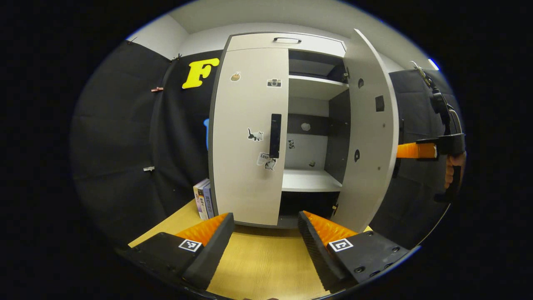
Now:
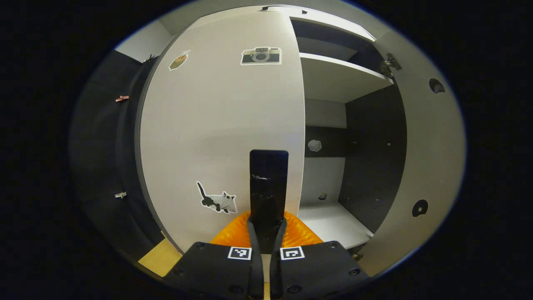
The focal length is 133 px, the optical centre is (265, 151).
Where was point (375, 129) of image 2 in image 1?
[340, 116]
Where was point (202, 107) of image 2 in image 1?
[252, 102]
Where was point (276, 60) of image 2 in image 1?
[279, 85]
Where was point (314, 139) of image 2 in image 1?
[305, 123]
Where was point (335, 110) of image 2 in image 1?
[322, 105]
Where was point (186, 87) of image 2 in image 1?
[243, 92]
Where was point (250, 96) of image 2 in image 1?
[270, 99]
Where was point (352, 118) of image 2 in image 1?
[331, 111]
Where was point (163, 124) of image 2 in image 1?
[232, 107]
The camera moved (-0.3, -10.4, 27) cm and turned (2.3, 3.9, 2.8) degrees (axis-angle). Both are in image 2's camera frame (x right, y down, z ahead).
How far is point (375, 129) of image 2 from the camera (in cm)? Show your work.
In image 1: (340, 116)
Lens distortion: too large to triangulate
Depth ≈ 26.1 cm
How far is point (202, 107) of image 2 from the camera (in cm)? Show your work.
In image 1: (252, 102)
Lens distortion: too large to triangulate
Depth ≈ 14.0 cm
